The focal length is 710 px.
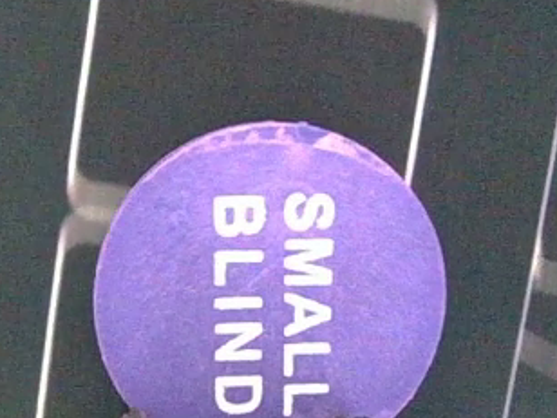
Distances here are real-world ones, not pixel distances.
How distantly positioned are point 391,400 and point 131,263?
0.04 m

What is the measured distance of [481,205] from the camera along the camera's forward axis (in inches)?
3.98

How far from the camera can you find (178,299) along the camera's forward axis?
87 millimetres

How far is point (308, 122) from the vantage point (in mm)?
95

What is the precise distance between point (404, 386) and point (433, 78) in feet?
0.14

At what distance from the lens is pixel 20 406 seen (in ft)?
0.30

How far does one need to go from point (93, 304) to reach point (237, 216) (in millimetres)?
24

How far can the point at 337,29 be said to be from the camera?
0.10 metres

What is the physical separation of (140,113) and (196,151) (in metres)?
0.01

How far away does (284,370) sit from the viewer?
0.09 meters

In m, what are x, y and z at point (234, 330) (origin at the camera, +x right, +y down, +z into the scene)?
(-0.006, 0.015, 0.088)

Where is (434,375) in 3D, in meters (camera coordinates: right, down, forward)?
(0.022, 0.024, 0.102)

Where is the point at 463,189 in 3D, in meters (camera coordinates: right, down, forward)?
(0.025, -0.003, 0.100)

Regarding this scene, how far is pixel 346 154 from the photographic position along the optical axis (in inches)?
3.46

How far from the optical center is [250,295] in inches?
3.45

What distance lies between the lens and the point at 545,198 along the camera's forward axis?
10.3 cm

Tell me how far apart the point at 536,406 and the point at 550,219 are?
27mm
